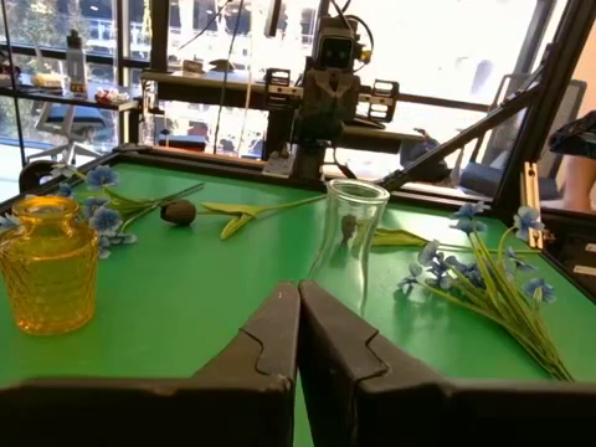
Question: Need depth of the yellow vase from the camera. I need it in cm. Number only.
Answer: 29.1

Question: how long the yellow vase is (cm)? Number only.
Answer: 10.8

